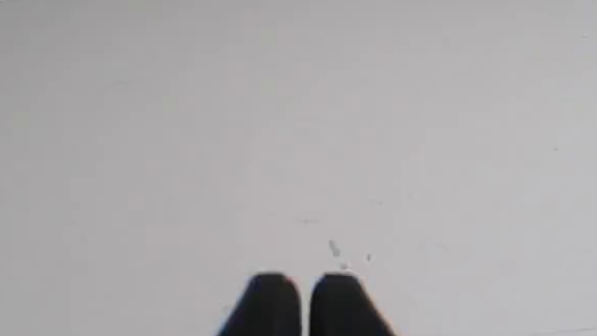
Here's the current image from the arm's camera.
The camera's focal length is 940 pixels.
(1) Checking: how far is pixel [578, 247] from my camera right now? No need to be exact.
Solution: About 410 millimetres
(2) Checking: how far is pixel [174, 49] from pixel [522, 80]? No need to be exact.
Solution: About 222 millimetres
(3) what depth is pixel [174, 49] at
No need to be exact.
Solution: About 602 millimetres
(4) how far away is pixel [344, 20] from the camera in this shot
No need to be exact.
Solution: About 611 millimetres
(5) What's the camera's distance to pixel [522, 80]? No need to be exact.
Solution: About 525 millimetres
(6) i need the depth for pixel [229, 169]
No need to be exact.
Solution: About 488 millimetres
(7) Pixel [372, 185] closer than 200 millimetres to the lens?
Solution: Nope
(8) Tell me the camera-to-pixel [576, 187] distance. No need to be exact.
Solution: About 443 millimetres
